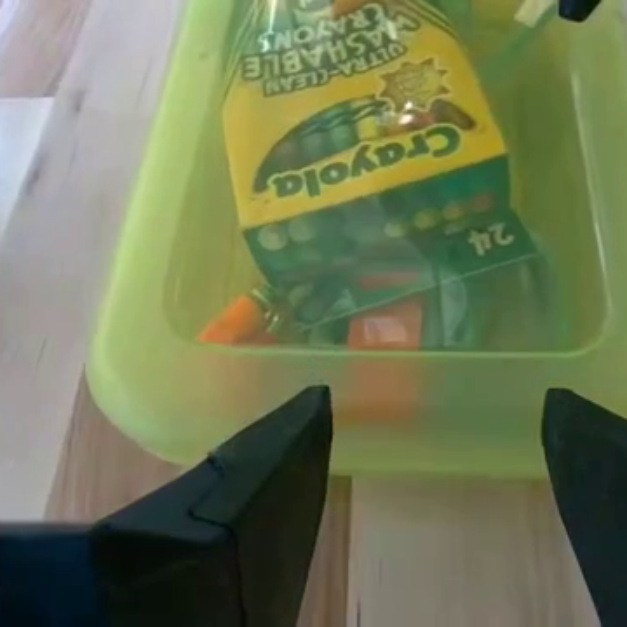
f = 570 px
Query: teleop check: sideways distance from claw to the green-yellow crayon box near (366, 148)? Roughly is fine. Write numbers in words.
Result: Eighteen millimetres to the left.
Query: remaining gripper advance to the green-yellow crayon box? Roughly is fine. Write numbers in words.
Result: Fifty-eight millimetres.
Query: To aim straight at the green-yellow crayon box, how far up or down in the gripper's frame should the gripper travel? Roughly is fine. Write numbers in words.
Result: Forty-seven millimetres up.
